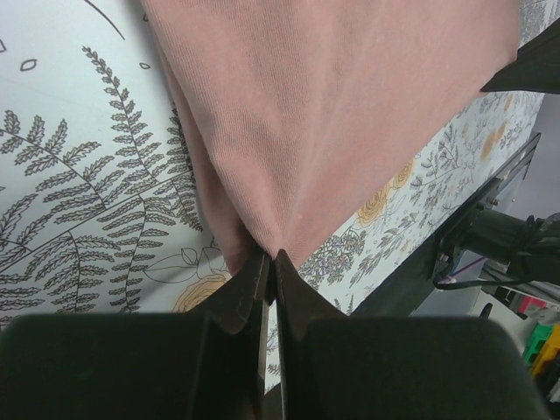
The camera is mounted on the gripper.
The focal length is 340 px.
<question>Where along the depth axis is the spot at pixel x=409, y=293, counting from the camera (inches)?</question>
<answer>Its depth is about 16.1 inches.</answer>
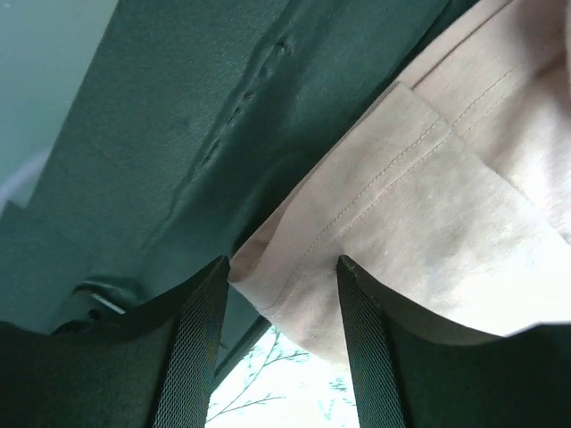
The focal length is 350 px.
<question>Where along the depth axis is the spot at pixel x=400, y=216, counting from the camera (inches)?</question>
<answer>Its depth is about 5.4 inches.</answer>
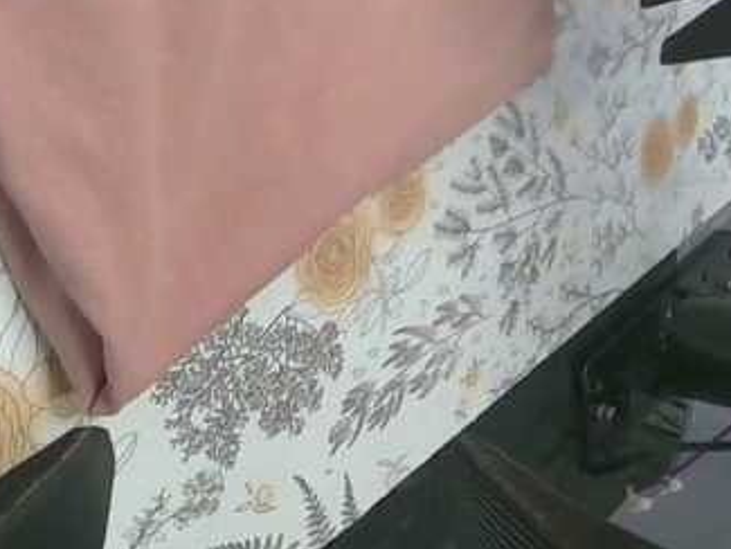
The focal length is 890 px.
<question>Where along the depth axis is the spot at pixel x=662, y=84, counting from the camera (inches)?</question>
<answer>Its depth is about 19.7 inches.</answer>
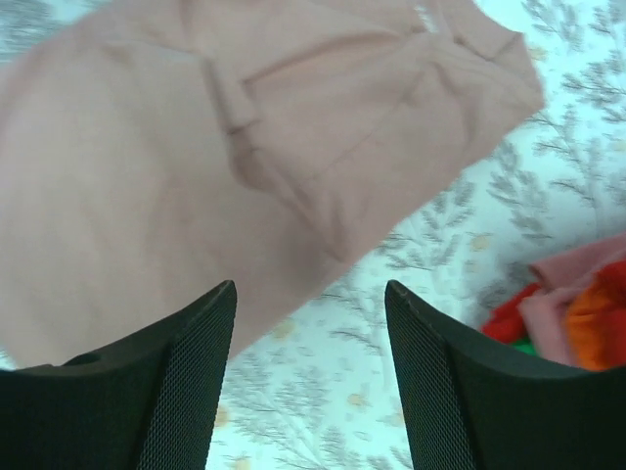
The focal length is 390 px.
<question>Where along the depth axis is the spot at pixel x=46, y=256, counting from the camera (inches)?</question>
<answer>Its depth is about 10.4 inches.</answer>
